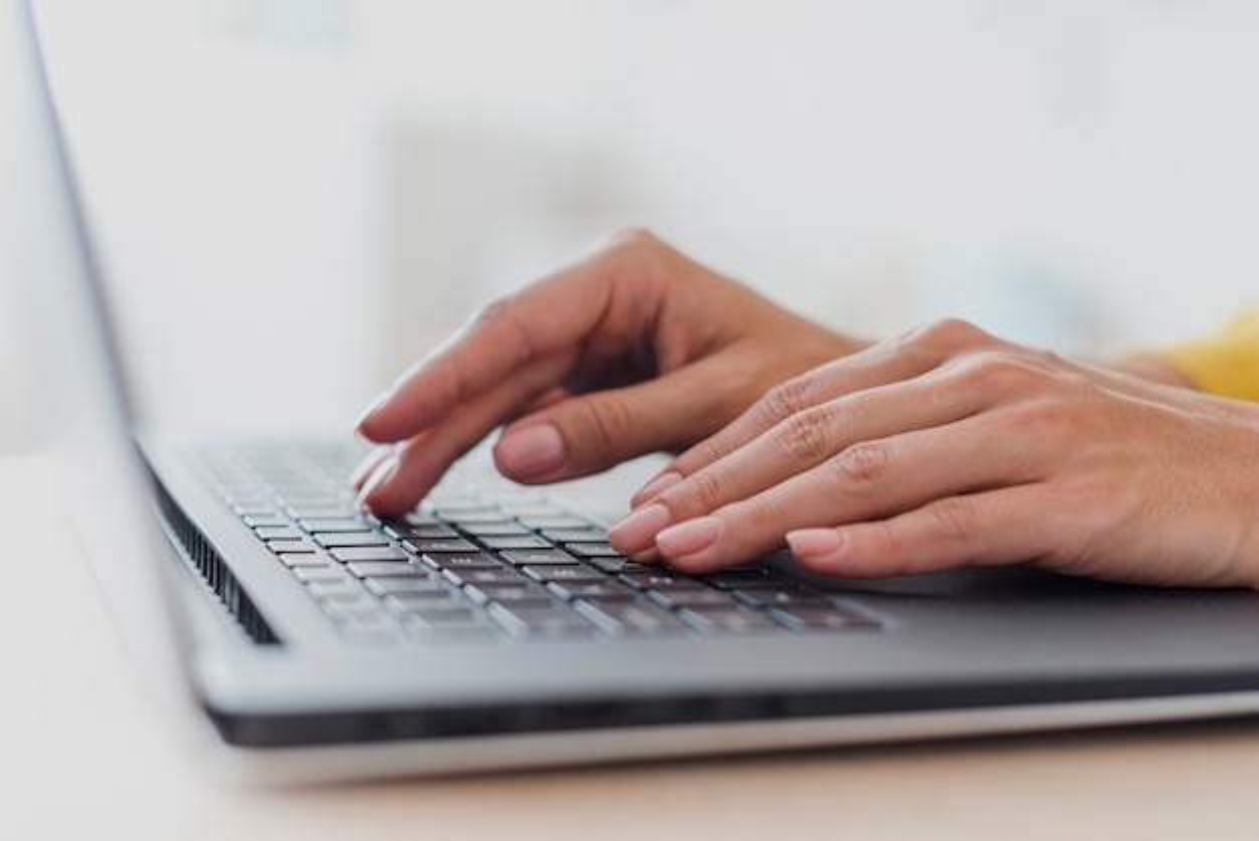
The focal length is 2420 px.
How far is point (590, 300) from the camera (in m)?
0.572
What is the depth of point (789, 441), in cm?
48.0
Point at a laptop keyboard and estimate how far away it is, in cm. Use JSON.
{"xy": [487, 560], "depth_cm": 45.7}
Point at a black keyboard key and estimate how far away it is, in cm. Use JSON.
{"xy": [630, 616], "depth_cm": 40.5}
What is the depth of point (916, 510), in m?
0.452
